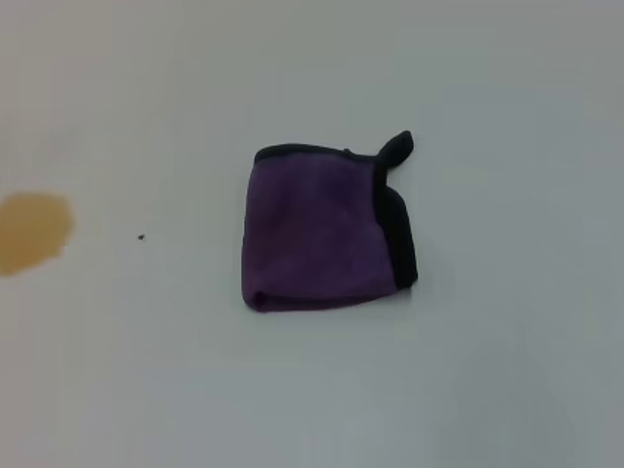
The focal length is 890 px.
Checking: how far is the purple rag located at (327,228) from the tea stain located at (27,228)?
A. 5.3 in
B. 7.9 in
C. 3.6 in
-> B
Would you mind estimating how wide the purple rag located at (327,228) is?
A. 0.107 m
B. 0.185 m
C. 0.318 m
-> A
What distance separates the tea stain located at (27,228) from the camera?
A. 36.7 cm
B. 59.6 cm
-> B
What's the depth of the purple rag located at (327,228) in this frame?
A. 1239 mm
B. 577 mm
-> B
